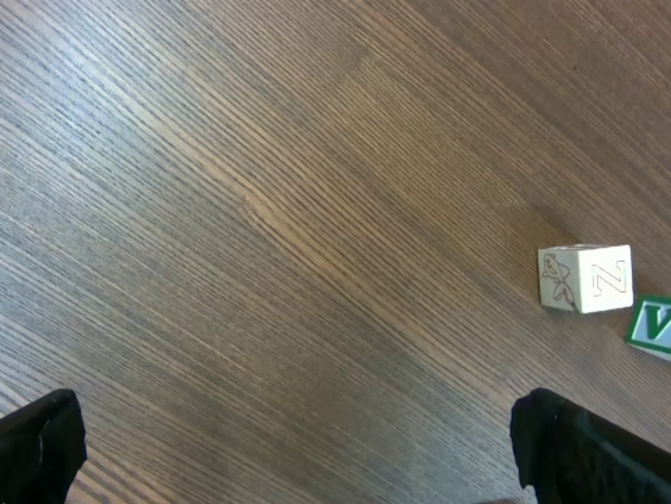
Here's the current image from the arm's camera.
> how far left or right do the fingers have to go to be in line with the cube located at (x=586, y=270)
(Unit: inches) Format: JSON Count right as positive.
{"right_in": 5.2}
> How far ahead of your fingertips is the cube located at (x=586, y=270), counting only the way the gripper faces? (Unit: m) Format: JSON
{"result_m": 0.117}
